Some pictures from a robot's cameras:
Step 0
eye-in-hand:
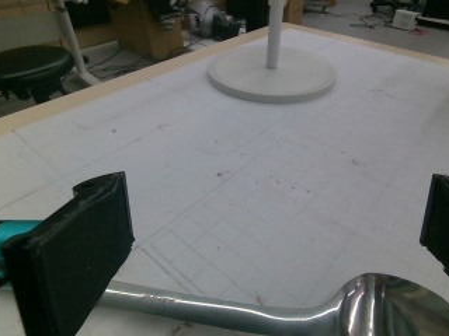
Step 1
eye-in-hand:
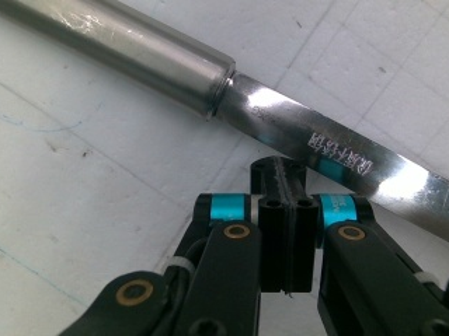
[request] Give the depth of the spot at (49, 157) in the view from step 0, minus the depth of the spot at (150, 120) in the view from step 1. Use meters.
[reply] 0.227 m
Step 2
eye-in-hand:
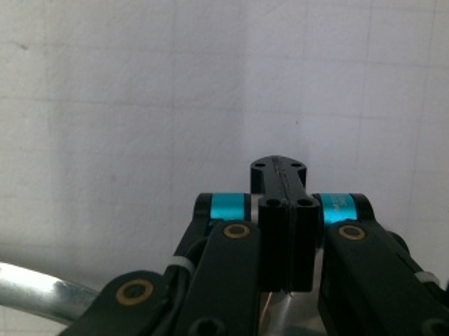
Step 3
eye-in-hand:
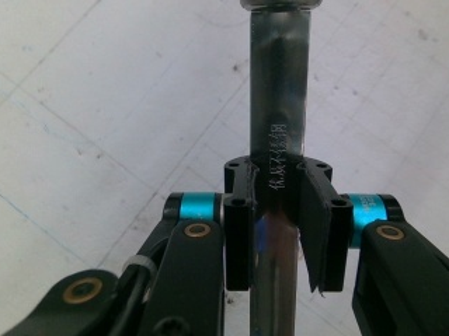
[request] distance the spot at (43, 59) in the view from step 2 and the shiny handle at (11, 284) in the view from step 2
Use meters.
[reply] approximately 0.083 m
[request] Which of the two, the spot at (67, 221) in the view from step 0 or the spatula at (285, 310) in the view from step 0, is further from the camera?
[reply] the spatula at (285, 310) in the view from step 0
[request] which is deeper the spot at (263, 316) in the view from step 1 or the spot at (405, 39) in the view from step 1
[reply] the spot at (263, 316) in the view from step 1
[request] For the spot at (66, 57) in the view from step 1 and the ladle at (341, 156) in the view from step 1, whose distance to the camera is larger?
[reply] the spot at (66, 57) in the view from step 1
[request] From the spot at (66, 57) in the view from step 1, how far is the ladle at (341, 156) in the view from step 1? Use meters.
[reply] approximately 0.105 m
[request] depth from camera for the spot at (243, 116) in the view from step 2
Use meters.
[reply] approximately 0.117 m
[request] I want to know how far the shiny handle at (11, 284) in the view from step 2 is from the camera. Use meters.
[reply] approximately 0.114 m
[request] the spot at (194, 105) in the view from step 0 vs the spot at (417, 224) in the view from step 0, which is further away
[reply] the spot at (194, 105) in the view from step 0
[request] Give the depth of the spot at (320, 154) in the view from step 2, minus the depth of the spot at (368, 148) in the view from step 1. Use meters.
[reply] 0.023 m
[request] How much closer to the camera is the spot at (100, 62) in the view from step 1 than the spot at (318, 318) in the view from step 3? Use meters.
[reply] 0.085 m
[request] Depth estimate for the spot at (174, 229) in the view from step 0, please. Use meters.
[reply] approximately 0.260 m
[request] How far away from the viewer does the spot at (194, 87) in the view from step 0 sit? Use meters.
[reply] approximately 0.472 m
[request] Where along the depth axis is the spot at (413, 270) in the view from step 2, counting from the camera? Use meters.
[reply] approximately 0.058 m
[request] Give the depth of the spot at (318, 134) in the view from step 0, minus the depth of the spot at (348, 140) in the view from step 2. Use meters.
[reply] 0.247 m
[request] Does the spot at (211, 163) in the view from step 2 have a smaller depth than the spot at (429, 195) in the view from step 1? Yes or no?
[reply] no
